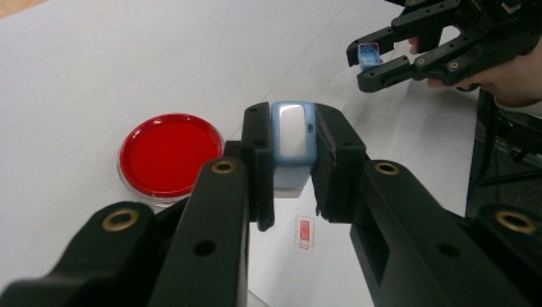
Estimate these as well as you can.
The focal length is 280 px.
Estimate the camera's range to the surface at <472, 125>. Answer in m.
Somewhere near 0.287 m.

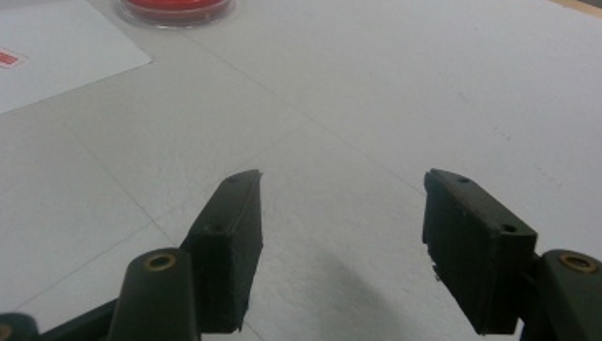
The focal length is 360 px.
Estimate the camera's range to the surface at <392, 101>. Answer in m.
Somewhere near 0.204 m.

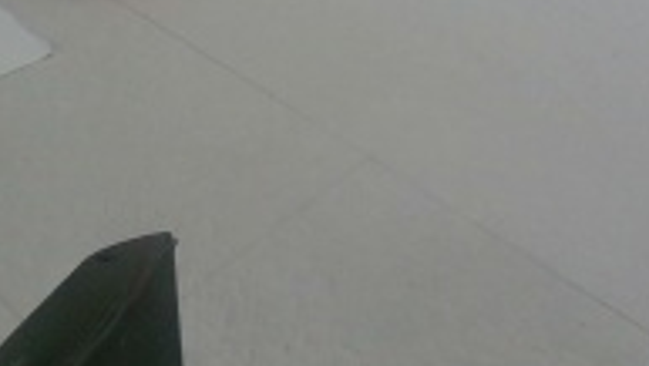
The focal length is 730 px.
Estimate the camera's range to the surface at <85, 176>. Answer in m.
Somewhere near 0.187 m.

